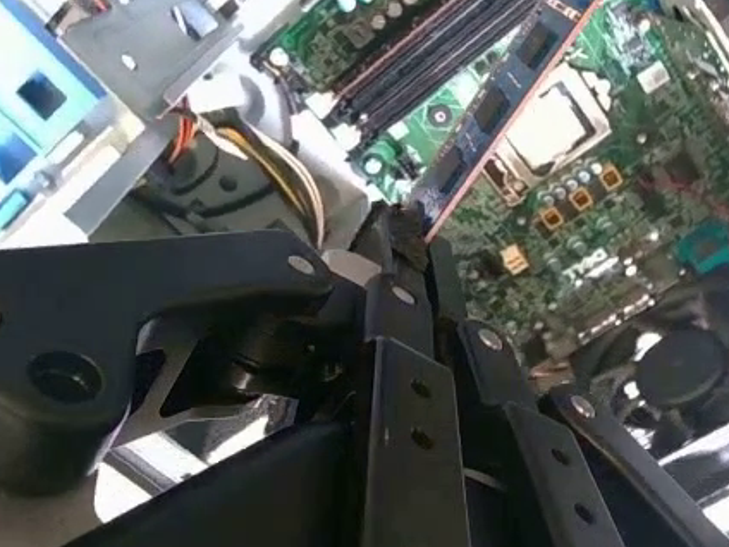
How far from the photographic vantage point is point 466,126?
0.513 ft

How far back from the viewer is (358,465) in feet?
0.248

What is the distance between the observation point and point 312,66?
1.112ft

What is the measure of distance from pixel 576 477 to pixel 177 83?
7.80 inches

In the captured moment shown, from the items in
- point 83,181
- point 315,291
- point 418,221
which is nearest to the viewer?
point 315,291

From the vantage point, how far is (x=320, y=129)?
0.357 meters

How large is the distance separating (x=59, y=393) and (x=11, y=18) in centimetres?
15.2

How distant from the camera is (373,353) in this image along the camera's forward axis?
0.094m

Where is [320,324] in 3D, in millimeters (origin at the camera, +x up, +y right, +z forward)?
(-8, -7, 110)

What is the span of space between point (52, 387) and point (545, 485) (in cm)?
5.7

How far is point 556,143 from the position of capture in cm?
34.9

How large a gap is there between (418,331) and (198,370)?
0.117 ft

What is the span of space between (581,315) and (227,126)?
232 millimetres

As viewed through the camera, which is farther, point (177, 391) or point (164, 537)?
point (177, 391)

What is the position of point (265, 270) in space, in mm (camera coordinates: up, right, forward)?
(0, -15, 104)

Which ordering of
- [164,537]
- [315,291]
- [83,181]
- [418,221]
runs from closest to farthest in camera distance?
[164,537] < [315,291] < [418,221] < [83,181]

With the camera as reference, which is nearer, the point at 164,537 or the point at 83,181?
the point at 164,537

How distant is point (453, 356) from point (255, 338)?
0.114 feet

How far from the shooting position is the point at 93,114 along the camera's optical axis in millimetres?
203

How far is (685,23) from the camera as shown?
0.917 ft

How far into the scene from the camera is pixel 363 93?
337 mm

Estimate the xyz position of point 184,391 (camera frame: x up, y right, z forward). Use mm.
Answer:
(-18, -27, 102)
